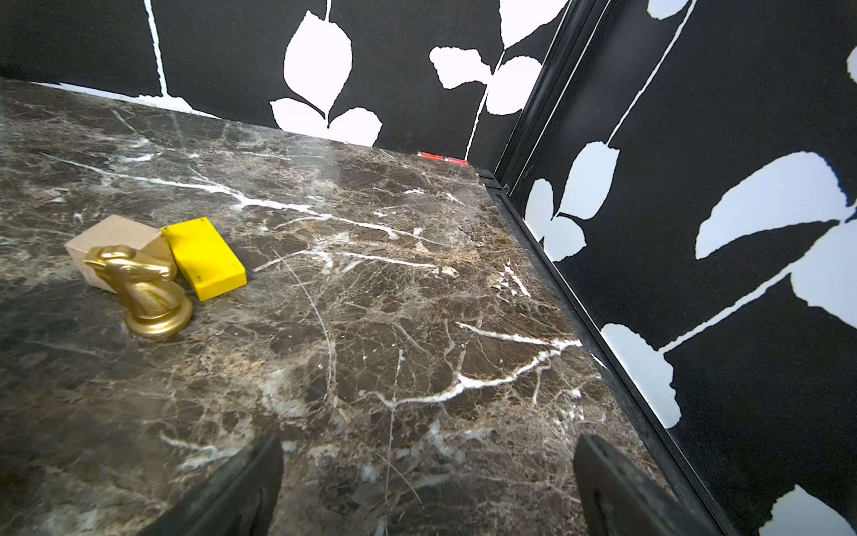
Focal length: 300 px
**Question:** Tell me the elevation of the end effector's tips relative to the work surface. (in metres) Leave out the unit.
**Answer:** 0.078

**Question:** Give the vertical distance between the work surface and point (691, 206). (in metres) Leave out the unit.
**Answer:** 0.106

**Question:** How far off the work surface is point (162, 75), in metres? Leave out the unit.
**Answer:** 0.018

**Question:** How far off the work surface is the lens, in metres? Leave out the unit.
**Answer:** 0.177

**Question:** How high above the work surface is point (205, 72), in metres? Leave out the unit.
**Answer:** 0.031

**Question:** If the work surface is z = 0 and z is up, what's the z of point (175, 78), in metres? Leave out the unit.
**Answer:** 0.017

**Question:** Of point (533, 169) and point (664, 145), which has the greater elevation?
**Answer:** point (664, 145)

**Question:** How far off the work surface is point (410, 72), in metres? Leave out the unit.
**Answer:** 0.087

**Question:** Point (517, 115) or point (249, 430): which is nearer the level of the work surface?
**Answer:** point (249, 430)

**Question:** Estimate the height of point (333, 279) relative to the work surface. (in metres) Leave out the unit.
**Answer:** 0.000

